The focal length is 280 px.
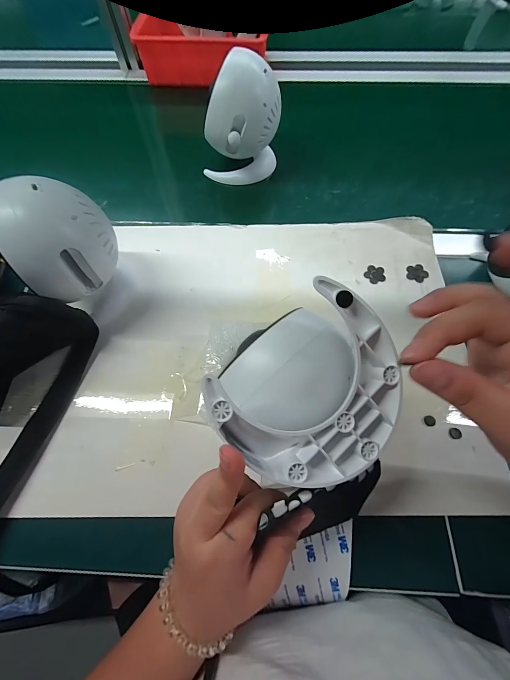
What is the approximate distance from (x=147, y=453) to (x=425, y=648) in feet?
0.816

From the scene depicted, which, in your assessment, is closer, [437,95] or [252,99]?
[252,99]

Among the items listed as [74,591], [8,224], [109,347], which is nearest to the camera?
[8,224]

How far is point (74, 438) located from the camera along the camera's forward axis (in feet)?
0.911

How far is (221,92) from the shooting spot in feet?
1.138

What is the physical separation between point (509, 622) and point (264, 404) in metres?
0.512

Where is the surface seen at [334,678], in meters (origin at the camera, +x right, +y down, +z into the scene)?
(0.050, 0.211, 0.177)

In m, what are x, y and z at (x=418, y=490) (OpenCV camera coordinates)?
(0.147, 0.136, 0.255)

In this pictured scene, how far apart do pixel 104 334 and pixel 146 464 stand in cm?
15.0

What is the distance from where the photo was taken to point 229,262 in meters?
0.370

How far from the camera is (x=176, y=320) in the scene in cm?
33.6

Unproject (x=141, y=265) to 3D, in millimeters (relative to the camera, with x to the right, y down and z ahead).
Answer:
(-148, -97, 369)

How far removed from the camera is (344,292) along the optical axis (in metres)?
0.170

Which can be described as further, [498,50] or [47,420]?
[498,50]

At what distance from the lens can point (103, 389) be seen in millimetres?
303

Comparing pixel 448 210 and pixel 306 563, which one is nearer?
pixel 306 563

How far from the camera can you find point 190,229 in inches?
15.56

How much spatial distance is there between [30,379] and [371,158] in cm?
70.2

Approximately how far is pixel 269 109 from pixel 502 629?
0.760 m

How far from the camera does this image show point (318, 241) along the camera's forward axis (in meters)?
0.382

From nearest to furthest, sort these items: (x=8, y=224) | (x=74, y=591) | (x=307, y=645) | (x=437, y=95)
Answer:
(x=307, y=645) < (x=8, y=224) < (x=437, y=95) < (x=74, y=591)

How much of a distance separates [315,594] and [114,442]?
0.219m

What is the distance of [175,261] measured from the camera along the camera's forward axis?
37.3cm
